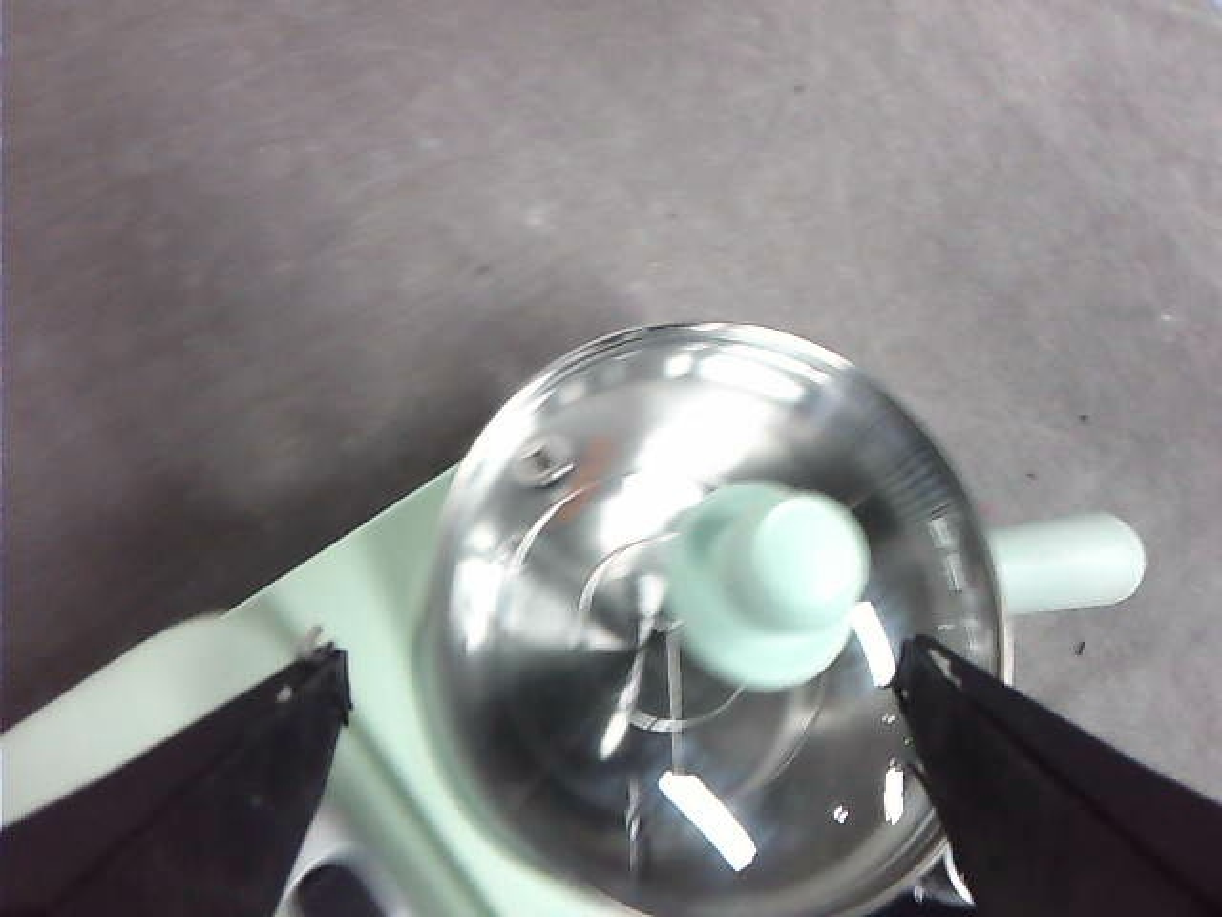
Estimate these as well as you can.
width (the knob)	45 millimetres
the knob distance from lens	187 millimetres
